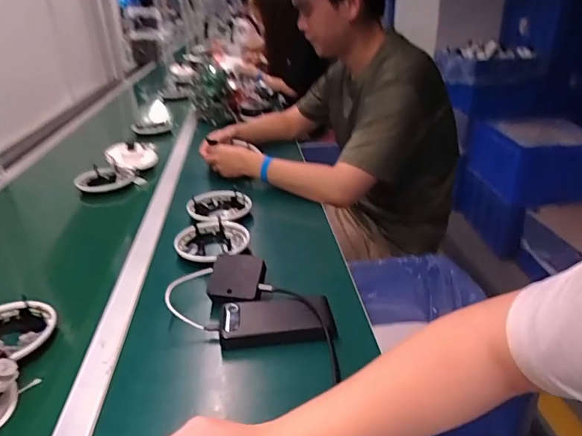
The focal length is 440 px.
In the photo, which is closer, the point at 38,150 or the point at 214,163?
the point at 214,163

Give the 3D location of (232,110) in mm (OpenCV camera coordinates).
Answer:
(-211, -394, 1609)

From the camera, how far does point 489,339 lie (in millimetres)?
390

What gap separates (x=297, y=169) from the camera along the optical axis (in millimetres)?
990

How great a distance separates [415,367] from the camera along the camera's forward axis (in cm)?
39.9

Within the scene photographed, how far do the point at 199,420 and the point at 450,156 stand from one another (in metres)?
0.87

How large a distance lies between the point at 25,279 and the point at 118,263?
0.30m

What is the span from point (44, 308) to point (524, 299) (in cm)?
63.2

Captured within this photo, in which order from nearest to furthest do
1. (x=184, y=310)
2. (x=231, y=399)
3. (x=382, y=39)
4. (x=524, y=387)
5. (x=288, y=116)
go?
(x=524, y=387), (x=231, y=399), (x=184, y=310), (x=382, y=39), (x=288, y=116)

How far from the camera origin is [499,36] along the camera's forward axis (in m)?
2.33

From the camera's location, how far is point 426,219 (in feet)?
3.91

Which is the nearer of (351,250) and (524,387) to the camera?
(524,387)

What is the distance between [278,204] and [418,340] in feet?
2.13

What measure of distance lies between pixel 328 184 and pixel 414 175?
0.22 m

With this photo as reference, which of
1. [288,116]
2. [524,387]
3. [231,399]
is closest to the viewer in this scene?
[524,387]

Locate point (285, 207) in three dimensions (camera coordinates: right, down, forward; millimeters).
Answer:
(-13, -25, 1008)

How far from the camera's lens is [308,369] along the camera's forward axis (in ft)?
1.83

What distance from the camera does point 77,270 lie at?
5.386 feet

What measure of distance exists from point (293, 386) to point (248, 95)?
1430mm

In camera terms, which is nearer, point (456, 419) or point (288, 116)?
point (456, 419)

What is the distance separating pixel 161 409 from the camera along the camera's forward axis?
524mm

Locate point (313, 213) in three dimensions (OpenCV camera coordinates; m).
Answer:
(0.050, -0.009, 0.972)

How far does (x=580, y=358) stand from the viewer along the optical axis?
0.32 metres
